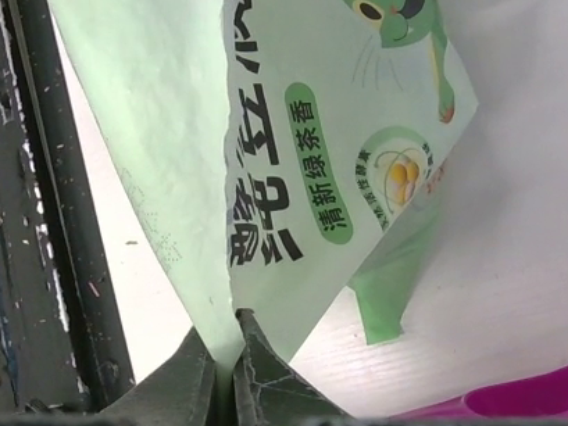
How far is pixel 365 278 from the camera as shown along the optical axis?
302mm

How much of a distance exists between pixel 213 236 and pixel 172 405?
1.42 inches

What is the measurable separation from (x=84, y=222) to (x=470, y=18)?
28.4 centimetres

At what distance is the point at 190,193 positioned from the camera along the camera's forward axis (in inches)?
4.20

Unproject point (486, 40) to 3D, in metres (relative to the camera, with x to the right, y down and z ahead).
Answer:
(0.106, -0.090, 0.304)

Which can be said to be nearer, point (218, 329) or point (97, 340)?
point (218, 329)

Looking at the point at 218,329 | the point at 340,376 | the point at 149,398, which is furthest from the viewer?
the point at 340,376

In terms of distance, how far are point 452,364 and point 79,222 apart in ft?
0.90

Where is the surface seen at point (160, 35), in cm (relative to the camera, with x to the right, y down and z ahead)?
(-2.5, -3.6, 11.1)

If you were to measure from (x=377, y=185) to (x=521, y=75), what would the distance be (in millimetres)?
146

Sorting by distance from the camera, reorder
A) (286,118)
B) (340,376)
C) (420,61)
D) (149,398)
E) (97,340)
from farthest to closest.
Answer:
(97,340) → (340,376) → (420,61) → (286,118) → (149,398)

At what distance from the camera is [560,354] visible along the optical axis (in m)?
0.28

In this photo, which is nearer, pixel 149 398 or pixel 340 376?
pixel 149 398

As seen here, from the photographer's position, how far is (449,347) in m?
0.29

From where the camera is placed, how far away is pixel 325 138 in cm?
18.1

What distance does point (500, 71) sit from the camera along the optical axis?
301 mm

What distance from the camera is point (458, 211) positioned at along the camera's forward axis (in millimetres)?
300

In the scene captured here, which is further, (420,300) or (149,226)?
(420,300)

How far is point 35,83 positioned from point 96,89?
1.137ft

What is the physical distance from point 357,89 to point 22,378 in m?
0.33

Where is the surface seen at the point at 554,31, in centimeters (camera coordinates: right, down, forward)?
(13.6, -9.1, 29.4)

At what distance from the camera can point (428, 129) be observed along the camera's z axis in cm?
23.1

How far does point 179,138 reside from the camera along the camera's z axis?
10.8cm
